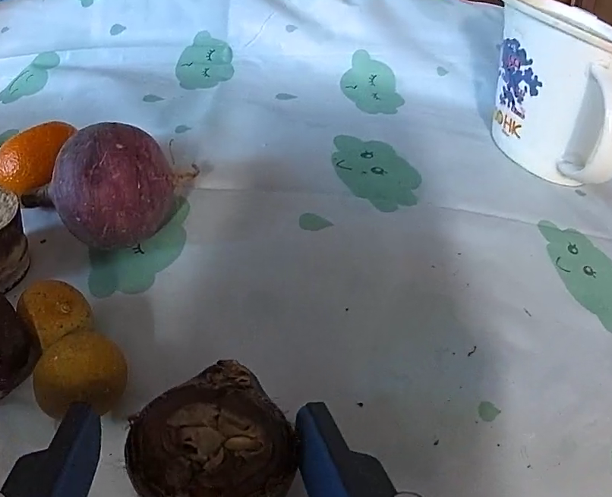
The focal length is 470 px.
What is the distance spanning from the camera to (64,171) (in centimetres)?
15.2

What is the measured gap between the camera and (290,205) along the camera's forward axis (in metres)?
0.206

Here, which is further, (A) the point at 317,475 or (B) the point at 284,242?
(B) the point at 284,242

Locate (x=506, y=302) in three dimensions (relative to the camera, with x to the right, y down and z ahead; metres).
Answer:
(0.083, 0.019, 0.177)

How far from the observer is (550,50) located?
0.208 m

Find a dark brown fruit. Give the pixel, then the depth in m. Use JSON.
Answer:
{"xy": [212, 463], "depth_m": 0.095}

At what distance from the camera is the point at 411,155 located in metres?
0.250

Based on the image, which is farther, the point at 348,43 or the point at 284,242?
the point at 348,43

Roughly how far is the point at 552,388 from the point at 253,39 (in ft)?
0.982

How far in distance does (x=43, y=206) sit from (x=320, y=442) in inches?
6.03

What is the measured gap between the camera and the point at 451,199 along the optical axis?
0.732 ft

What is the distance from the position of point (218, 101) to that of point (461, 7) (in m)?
0.218

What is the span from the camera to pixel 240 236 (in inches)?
7.42

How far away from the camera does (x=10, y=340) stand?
114mm

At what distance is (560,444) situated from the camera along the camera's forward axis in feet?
0.434

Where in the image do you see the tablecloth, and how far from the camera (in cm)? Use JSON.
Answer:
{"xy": [417, 301], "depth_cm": 17.2}

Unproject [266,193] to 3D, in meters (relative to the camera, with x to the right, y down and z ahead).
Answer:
(-0.018, -0.025, 0.211)

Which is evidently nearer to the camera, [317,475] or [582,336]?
[317,475]

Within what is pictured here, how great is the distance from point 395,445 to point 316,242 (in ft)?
0.291
